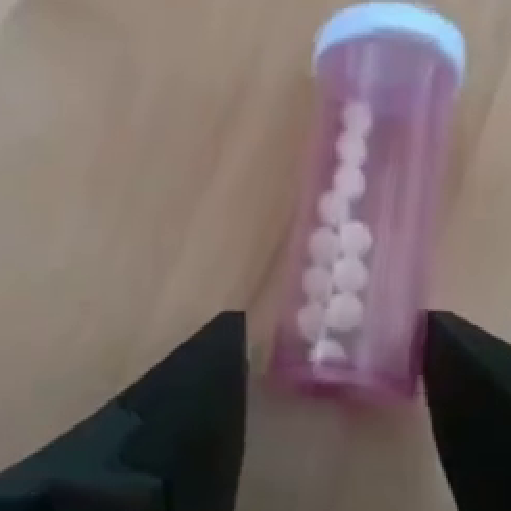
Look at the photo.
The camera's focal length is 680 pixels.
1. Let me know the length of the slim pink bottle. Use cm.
6.3
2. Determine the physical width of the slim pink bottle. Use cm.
2.1
